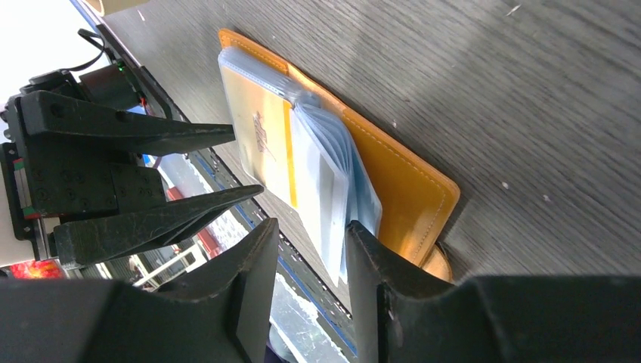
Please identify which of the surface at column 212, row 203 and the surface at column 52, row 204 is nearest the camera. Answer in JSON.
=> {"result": "surface at column 52, row 204"}
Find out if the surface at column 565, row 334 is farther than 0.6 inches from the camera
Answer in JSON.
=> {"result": true}
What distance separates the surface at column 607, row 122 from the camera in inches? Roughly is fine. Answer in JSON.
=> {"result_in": 3}
